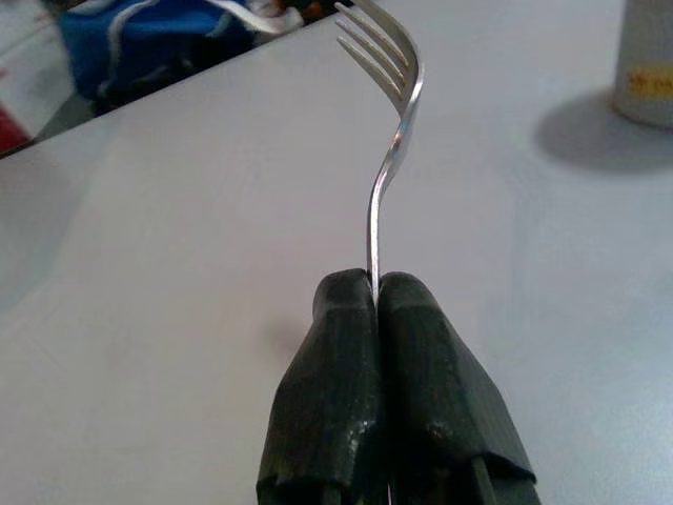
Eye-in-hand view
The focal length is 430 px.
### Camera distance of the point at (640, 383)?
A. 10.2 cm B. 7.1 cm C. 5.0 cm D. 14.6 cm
D. 14.6 cm

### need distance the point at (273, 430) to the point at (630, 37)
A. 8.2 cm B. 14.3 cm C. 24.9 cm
C. 24.9 cm

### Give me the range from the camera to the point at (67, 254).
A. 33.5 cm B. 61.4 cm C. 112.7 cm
A. 33.5 cm

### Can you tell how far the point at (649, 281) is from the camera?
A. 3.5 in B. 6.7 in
B. 6.7 in

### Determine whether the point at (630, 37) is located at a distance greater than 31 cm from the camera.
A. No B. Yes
A. No

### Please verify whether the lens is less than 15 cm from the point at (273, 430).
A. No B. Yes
B. Yes

